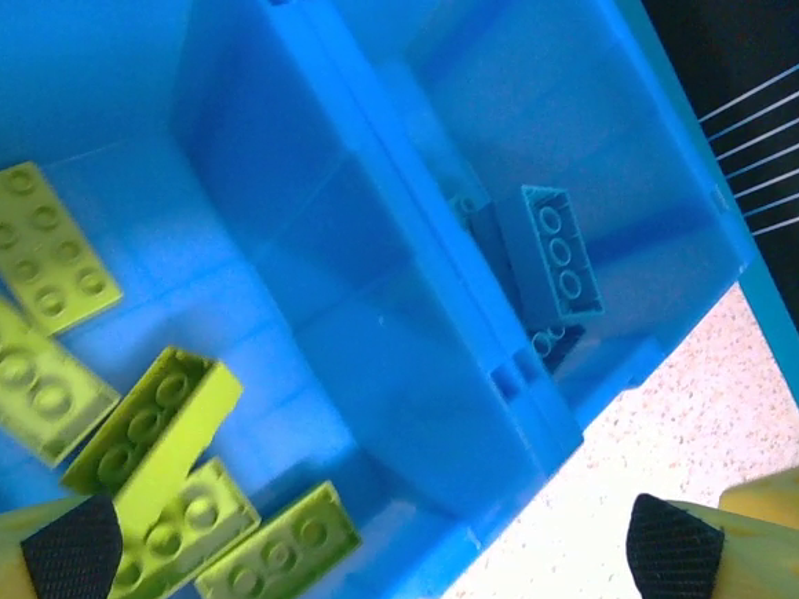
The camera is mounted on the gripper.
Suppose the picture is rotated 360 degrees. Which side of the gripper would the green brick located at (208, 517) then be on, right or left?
Left
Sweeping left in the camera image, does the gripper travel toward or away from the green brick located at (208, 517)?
Toward
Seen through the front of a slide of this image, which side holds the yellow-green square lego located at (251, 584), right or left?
Left
